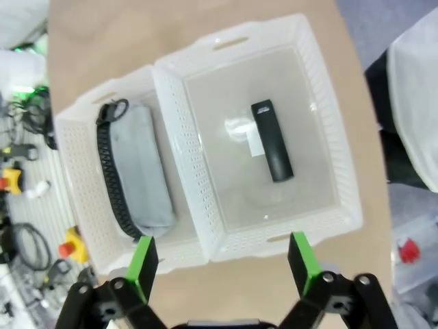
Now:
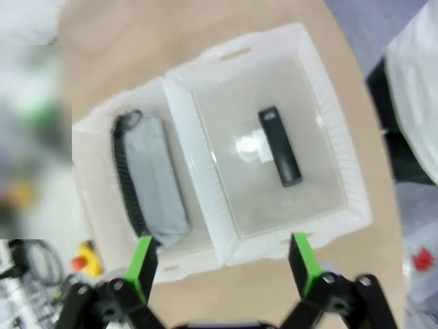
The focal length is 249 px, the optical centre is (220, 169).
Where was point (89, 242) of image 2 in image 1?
[75, 228]
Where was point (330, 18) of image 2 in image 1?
[332, 9]
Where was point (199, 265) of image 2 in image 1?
[185, 260]
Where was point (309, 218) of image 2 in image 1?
[299, 216]
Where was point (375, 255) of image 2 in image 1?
[363, 255]
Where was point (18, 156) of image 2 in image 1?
[7, 139]
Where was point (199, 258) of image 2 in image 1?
[185, 252]
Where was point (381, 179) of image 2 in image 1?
[375, 180]
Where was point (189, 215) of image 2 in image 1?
[176, 207]
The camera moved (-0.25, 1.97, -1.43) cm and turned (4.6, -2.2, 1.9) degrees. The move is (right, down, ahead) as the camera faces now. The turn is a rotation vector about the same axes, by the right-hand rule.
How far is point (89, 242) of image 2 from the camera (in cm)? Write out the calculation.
In image 1: (75, 228)
Lens distortion: too large to triangulate
Depth ~ 62.2 cm
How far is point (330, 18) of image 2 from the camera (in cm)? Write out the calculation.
In image 1: (332, 9)
Lens distortion: too large to triangulate
Depth ~ 34.6 cm
